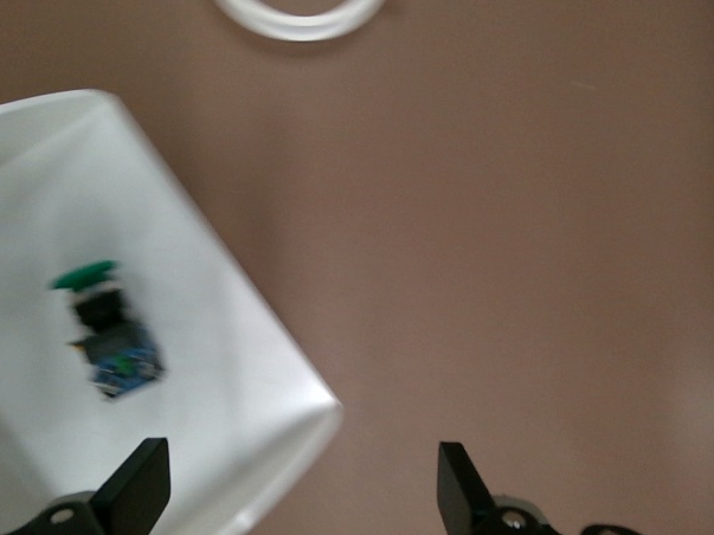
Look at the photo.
Operator: camera to the button @ (104,328) distance pls
Robot: Approx. 28.9 cm.
Operator: Does the button @ (104,328) lie left or right of the jaws?
Robot: Left.
Operator: Side offset from my fingertips to the white tray @ (27,201)?
Robot: Left 18.5 cm.
Operator: Please report the up or down distance, in the wrist camera image, between the gripper's pointing line and the white tray @ (27,201).
Robot: Up 9.8 cm.
